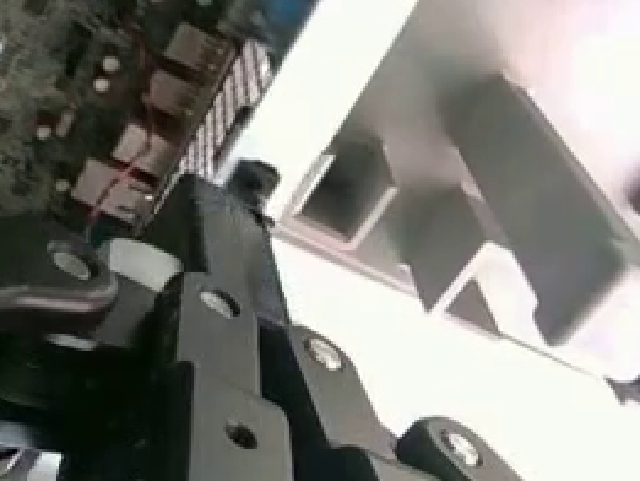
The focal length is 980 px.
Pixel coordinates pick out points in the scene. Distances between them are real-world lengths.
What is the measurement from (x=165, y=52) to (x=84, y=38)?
29mm

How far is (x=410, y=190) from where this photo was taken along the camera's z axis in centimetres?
39.2

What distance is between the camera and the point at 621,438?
1.570 ft

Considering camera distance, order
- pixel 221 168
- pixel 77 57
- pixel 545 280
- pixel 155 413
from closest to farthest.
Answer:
pixel 155 413, pixel 221 168, pixel 545 280, pixel 77 57

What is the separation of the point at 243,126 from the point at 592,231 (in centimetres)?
11.8

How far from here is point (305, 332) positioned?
13.7 centimetres

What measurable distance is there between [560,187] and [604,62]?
0.091 meters

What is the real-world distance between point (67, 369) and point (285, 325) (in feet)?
0.116

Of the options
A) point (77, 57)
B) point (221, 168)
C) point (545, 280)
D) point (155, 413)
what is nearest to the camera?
point (155, 413)

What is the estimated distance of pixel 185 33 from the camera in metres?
0.320

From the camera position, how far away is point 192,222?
0.156m

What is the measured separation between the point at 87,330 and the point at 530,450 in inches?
15.52

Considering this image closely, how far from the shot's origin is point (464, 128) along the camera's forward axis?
38.0cm

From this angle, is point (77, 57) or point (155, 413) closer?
point (155, 413)

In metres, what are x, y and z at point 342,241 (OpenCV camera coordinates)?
(0.007, 0.001, 0.355)

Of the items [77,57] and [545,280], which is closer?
[545,280]

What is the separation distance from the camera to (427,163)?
38.7 centimetres

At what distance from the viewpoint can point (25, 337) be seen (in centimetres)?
10.6

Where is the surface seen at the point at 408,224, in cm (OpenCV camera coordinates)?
(3.3, -0.6, 39.9)

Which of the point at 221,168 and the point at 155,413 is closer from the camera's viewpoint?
the point at 155,413

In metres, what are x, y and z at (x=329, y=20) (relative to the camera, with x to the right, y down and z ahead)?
(0.001, -0.041, 0.186)

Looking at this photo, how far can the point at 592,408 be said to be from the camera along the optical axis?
467 mm

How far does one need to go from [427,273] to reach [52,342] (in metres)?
0.287
